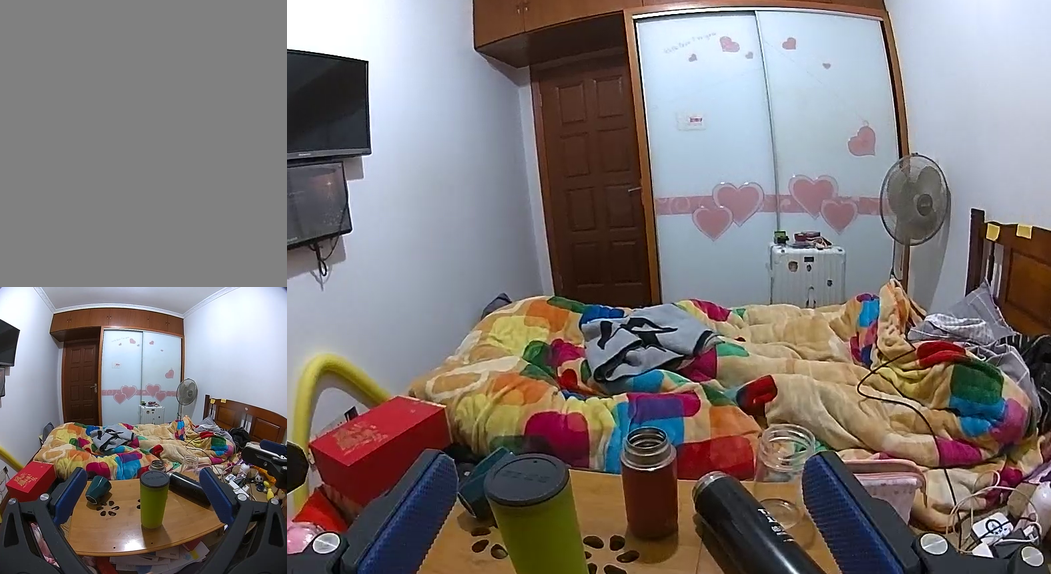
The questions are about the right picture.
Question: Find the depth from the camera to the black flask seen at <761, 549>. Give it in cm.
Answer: 34.5 cm.

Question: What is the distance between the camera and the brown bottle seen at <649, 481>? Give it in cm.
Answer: 41.2 cm.

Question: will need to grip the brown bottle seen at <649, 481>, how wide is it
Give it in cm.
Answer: 5.8 cm.

